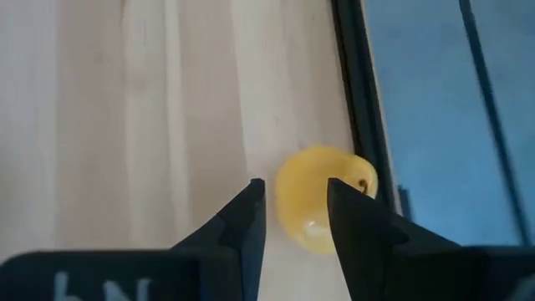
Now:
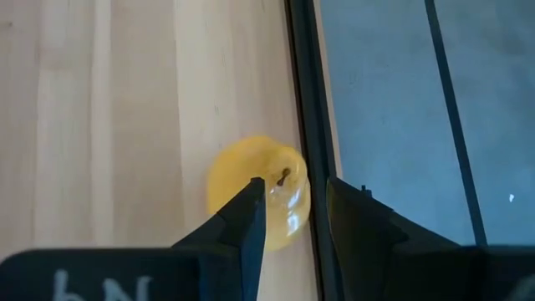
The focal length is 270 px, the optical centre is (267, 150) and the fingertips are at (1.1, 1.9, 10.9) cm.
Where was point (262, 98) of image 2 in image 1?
[317, 106]
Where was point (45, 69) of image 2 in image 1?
[129, 90]
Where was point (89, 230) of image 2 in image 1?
[172, 230]
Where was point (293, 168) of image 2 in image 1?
[367, 179]
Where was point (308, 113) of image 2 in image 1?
[361, 119]
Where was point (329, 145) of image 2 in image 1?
[383, 150]
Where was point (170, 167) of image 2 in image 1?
[237, 177]
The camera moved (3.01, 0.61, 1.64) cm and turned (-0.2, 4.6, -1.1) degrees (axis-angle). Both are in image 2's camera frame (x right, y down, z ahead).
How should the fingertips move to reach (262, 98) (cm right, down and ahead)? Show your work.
In image 1: (317, 106)
Lens distortion: small
Corrected for the turn = (317, 106) rotated by (0.2, -4.6, 1.1) degrees = (296, 106)
Shift in x = 296 − 262 = 34 px
Pixels from centre = 296 − 267 = 29 px
Depth = (focal length × move right − pixels from centre × move ahead) ÷ shift = (270 × 3.01 − 29 × 1.64) ÷ 34 = (812.7 − 47.56) ÷ 34 = 765.14 ÷ 34 = 22.5 cm
Right of the camera = (x − centre x) × depth ÷ focal length = (262 − 267) × 22.5 ÷ 270 = -0.4 cm
Down from the camera = (y − centre y) × depth ÷ focal length = (98 − 150) × 22.5 ÷ 270 = -4.3 cm
From the fingertips = (right, down, depth) − fingertips = (-0.4, -4.3, 22.5) − (1.1, 1.9, 10.9) = (-1.5, -6.2, 11.6) cm
Between the fingers? no
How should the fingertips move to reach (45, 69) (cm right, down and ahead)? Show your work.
In image 1: (129, 90)
Lens distortion: small
Corrected for the turn = (129, 90) rotated by (0.2, -4.6, 1.1) degrees = (102, 83)
Shift in x = 102 − 45 = 57 px
Pixels from centre = 102 − 267 = -165 px
Depth = (focal length × move right − pixels from centre × move ahead) ÷ shift = (270 × 3.01 − (-165) × 1.64) ÷ 57 = (812.7 − (-270.6)) ÷ 57 = 1083.3 ÷ 57 = 19.0 cm
Right of the camera ≈ -15.9 cm
Down from the camera ≈ -5.7 cm
From the fingertips = (right, down, depth) − fingertips = (-15.9, -5.7, 19.0) − (1.1, 1.9, 10.9) = (-17.0, -7.6, 8.1) cm
Between the fingers? no
